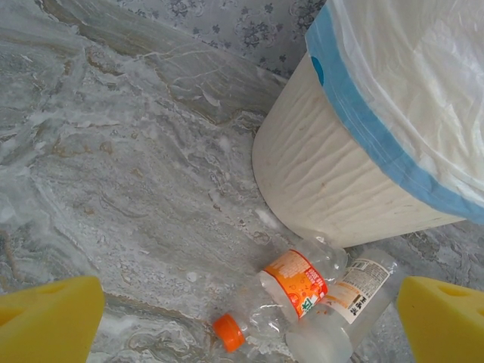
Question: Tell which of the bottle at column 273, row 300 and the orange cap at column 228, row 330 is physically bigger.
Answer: The bottle

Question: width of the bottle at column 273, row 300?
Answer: 5.5 cm

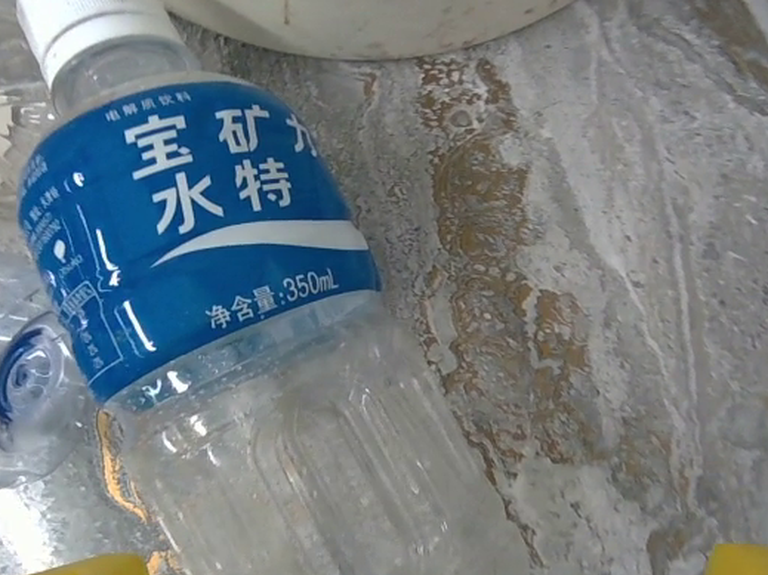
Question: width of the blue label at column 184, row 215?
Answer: 5.8 cm

